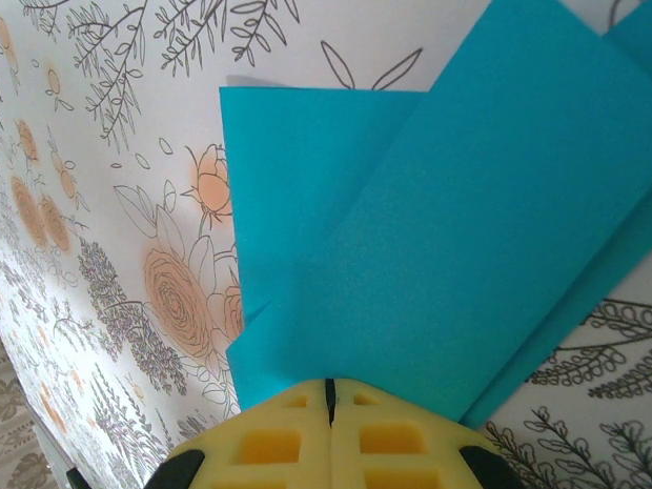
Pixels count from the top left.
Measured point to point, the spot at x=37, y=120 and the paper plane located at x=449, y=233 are 0.179 m apart.
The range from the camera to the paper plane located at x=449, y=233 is 0.060 m.
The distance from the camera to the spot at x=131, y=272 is 0.152 m.
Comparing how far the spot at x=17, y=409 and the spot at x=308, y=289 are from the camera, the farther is the spot at x=17, y=409.
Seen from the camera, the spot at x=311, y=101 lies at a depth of 0.070 m.
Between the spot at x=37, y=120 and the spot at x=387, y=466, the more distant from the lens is the spot at x=37, y=120.
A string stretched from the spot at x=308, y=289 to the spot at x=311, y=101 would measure 0.036 m.
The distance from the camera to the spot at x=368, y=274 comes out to 0.073 m.
